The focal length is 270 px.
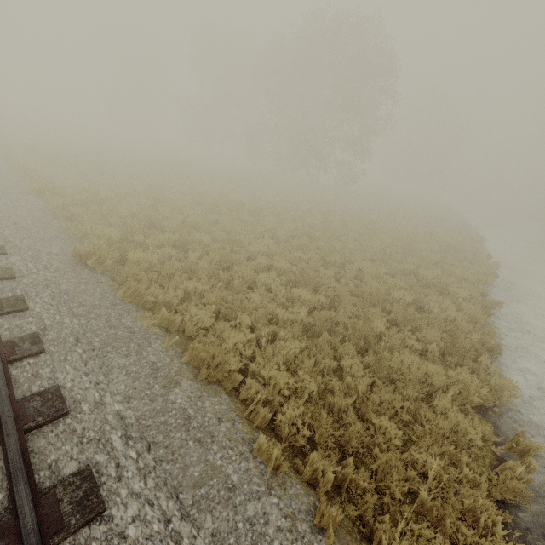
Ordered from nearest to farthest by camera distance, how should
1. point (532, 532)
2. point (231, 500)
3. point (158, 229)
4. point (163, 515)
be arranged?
point (163, 515) < point (231, 500) < point (532, 532) < point (158, 229)

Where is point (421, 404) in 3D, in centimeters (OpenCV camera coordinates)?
(260, 232, 477)

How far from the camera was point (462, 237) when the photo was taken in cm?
1992

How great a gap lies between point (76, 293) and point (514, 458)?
8.49 metres

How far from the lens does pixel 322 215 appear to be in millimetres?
17516

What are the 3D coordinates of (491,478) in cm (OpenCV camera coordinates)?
(303, 284, 377)

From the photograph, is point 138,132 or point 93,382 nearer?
point 93,382

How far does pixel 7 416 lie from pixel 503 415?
790 cm

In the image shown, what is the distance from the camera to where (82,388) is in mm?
3494

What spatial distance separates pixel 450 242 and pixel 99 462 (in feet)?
63.1

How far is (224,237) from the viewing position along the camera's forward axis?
32.9ft

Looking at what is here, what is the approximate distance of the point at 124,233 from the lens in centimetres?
876

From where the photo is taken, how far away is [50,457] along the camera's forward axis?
2.75m

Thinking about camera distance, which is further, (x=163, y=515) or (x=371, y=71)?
(x=371, y=71)

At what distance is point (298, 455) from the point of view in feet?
12.8

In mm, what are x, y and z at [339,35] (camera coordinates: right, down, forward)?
(6183, -21935, 25203)

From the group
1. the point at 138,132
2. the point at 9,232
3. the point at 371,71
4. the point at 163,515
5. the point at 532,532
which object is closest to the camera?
the point at 163,515

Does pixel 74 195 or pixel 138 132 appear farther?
pixel 138 132

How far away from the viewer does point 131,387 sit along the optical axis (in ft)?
12.4

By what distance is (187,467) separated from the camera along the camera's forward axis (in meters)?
3.03

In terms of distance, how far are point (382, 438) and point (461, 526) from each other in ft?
4.00
